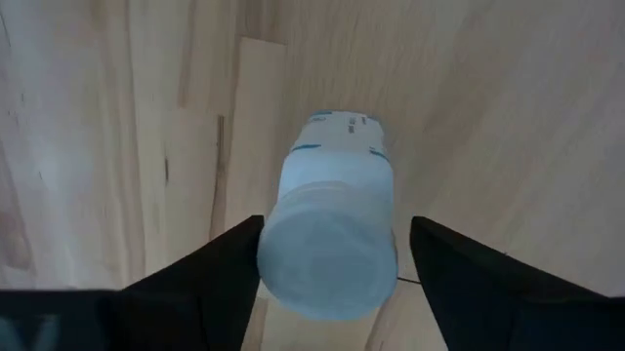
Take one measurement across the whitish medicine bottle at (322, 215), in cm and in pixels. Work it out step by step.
Actual span ≈ 3.7 cm
Edges: (269, 215), (392, 215)
Span in the image = 392 - 269 = 123 px
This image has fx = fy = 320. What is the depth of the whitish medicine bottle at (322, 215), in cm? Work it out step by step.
Distance from the camera = focal length * actual span / span in the image = 320 * 3.7 / 123 = 9.6 cm
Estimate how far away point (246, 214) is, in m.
0.247
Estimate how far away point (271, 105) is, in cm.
20.7
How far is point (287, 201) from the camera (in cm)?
9.2
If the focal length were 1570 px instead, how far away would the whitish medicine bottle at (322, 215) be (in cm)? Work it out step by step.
Distance from the camera = focal length * actual span / span in the image = 1570 * 3.7 / 123 = 47.2 cm
